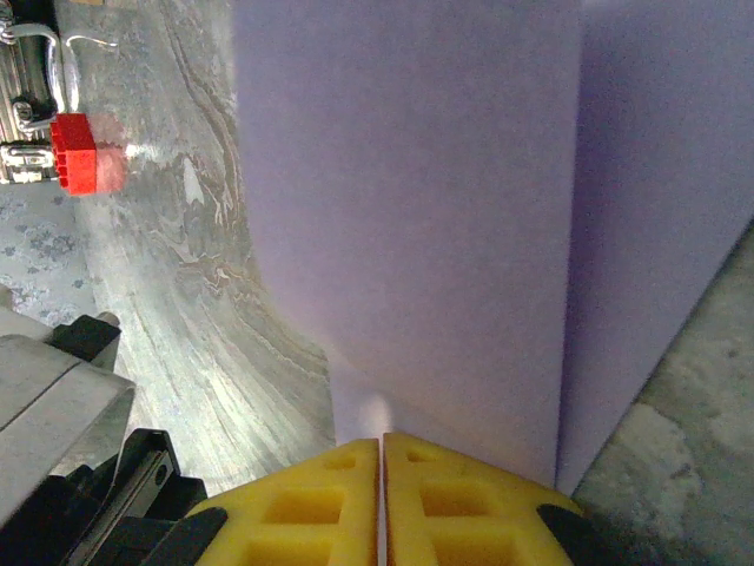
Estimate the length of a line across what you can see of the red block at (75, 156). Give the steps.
Real span: about 6.8 cm
Edges: (69, 113), (81, 195)
Span in pixels = sqrt((81 - 69)^2 + (195 - 113)^2) = 83 px
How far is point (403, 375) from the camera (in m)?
0.091
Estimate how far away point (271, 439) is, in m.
0.165
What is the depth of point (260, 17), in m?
0.105
